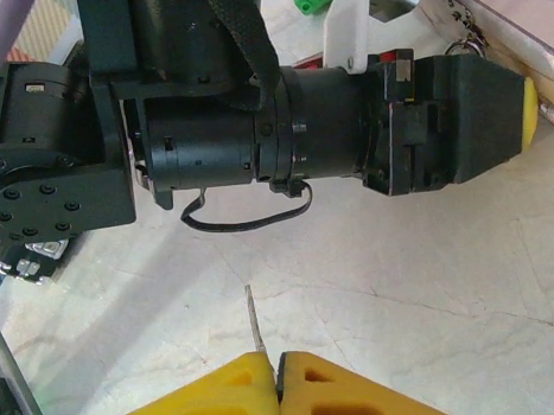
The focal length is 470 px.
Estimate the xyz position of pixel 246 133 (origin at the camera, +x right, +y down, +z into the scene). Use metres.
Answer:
(-0.014, -0.033, 0.207)

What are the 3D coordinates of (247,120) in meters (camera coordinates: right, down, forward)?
(-0.013, -0.039, 0.206)

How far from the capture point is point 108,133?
0.184m

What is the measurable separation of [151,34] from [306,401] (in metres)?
0.141

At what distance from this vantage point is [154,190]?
0.214 m

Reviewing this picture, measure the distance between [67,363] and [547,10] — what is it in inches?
19.41

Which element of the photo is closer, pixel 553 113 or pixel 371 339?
pixel 553 113

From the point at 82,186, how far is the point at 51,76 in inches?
2.25

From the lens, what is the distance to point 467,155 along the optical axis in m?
0.216

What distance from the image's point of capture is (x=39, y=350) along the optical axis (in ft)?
1.685

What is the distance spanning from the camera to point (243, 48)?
174mm

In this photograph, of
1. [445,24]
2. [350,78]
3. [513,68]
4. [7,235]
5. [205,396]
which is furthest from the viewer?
[445,24]

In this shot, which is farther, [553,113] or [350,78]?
[553,113]

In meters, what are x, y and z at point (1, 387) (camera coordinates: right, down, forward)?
(-0.308, 0.201, 0.514)

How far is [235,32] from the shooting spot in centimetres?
16.6

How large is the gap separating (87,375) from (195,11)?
39.5cm

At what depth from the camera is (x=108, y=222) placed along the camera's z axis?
0.206 m

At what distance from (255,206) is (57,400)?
0.932 feet

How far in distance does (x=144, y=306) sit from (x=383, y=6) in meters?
0.329

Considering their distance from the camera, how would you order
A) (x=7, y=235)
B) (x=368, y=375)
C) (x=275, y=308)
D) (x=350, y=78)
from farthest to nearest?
(x=275, y=308), (x=368, y=375), (x=350, y=78), (x=7, y=235)

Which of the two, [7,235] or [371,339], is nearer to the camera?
[7,235]

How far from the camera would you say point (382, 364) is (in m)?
0.272

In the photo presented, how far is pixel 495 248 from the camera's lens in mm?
259
